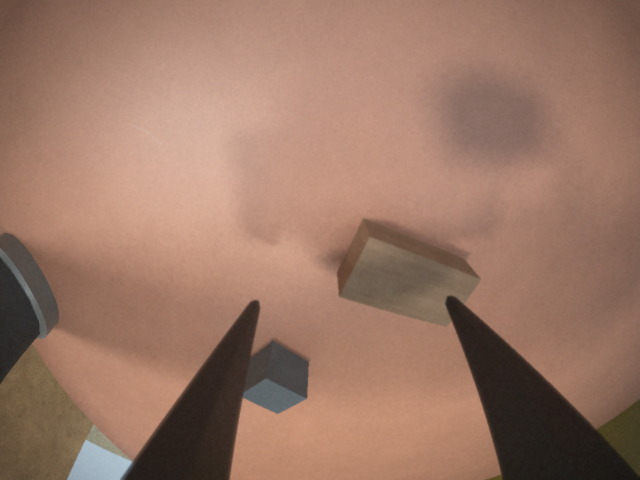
Give me the depth of the block at pixel (403, 274). In cm, please. Answer: About 10.0 centimetres.
Work out how far the spot at (417, 400) is from the camera's viewpoint. In cm, please. Answer: About 16.8 centimetres.
The spot at (165, 309) or the spot at (390, 56): which one is farther away from the camera? Answer: The spot at (165, 309).
